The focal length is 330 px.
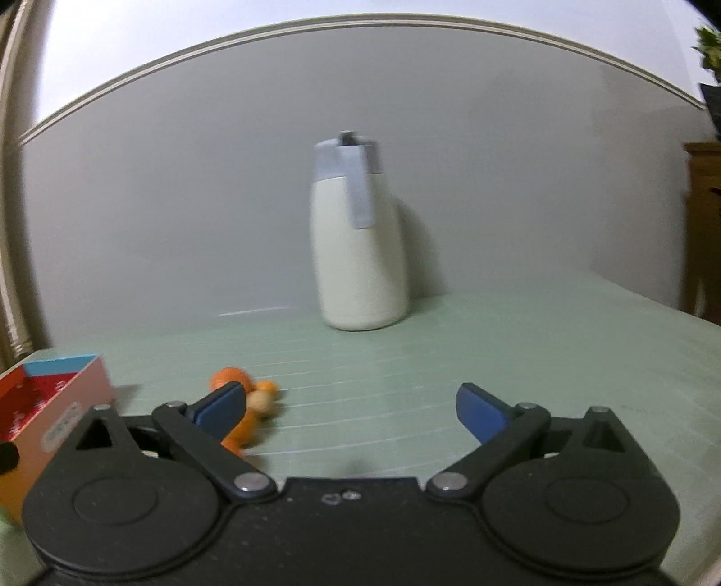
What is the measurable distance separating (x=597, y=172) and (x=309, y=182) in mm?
628

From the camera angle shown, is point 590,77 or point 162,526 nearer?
point 162,526

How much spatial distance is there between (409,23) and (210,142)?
0.455m

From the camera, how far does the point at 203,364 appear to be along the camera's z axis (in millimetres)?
427

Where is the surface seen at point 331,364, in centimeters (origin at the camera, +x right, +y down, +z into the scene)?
(-2.5, 6.7, 39.1)

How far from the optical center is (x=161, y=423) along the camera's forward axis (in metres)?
0.076

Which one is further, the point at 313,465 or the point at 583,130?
the point at 583,130

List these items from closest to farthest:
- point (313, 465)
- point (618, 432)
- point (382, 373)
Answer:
point (618, 432) → point (313, 465) → point (382, 373)

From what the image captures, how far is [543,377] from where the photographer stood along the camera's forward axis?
0.946ft

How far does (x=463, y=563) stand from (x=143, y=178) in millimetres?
715

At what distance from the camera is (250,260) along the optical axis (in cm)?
58.3

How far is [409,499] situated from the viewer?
0.174 feet

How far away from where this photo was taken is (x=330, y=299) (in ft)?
1.596

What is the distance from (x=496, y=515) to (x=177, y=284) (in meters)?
0.656

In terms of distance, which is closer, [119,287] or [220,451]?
[220,451]

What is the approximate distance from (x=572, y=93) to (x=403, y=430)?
77.6 cm

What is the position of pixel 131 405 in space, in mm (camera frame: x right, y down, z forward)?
(-261, 116, 324)

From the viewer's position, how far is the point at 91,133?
0.494 meters

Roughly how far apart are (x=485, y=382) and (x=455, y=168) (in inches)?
16.39

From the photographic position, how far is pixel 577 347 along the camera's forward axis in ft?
1.073

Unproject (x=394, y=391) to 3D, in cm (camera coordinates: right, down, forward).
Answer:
(4.0, 8.1, 31.6)

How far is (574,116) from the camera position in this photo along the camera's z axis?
1.734 feet

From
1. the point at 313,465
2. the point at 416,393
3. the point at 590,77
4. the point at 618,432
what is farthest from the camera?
the point at 590,77
